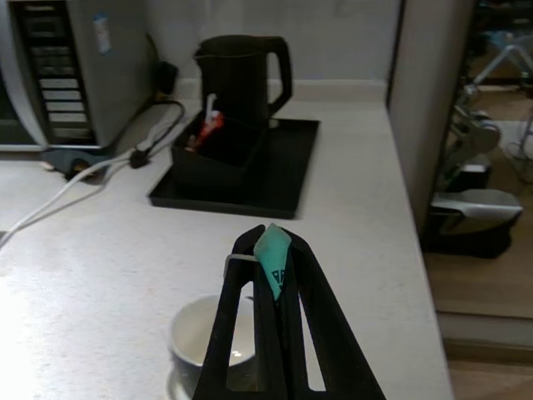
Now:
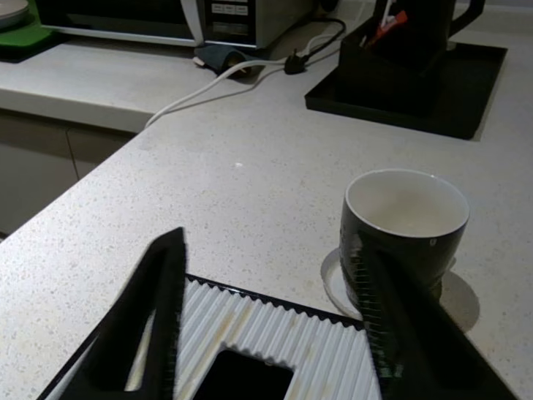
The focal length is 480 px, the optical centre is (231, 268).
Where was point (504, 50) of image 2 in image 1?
[317, 123]
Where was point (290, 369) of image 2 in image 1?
out of view
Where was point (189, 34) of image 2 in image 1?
[32, 140]
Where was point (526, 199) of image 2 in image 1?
[338, 273]
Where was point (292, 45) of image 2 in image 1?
[135, 136]
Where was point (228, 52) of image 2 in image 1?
[73, 157]
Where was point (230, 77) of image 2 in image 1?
[78, 181]
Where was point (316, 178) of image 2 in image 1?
[163, 283]
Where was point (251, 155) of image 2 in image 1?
[103, 267]
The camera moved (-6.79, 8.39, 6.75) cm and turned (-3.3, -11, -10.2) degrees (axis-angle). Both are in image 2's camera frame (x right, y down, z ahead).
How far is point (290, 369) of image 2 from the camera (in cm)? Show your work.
Same point in image 1: out of view, so can't triangulate
Estimated depth: about 18.2 cm
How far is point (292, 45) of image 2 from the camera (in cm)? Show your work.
Same point in image 1: (135, 136)
Lens distortion: small
With the camera's turn undone = (135, 136) rotated by (3.3, 11, 10.2) degrees = (254, 101)
Parallax in y = 101 - 45 = 56 px
Pixels from centre = 101 - 268 = -167 px
Depth = (focal length * move down - pixels from centre * move ahead) / parallax = (480 * 8.39 - (-167) * 6.75) / 56 = (4027.2 - (-1127.25)) / 56 = 5154.45 / 56 = 92.0 cm
